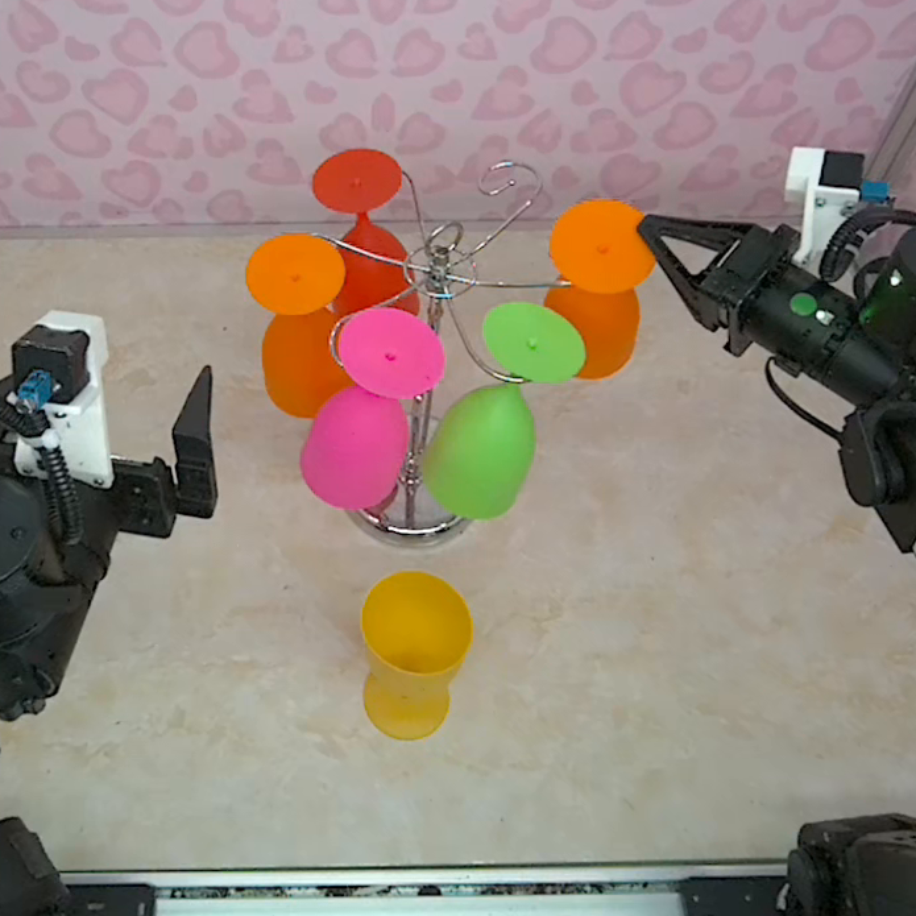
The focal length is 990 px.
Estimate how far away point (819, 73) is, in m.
1.102
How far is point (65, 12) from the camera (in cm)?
103.4
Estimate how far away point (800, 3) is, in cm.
103.5
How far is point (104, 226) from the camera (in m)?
1.260
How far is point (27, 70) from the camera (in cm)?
108.7
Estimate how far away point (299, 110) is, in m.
1.132
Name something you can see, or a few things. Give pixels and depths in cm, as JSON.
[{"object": "red wine glass", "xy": [360, 182], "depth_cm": 81.5}, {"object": "pink wine glass", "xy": [355, 450], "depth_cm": 76.7}]
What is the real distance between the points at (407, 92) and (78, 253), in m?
0.447
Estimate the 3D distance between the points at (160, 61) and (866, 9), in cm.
75.6
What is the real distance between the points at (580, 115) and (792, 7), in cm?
24.2
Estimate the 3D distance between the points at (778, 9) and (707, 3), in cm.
8.2
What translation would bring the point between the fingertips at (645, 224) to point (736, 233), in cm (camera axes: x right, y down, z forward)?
4.6, 1.0, -4.7
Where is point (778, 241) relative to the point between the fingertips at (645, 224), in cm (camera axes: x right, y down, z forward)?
5.6, 1.9, -8.9
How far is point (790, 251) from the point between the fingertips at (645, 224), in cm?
10.9
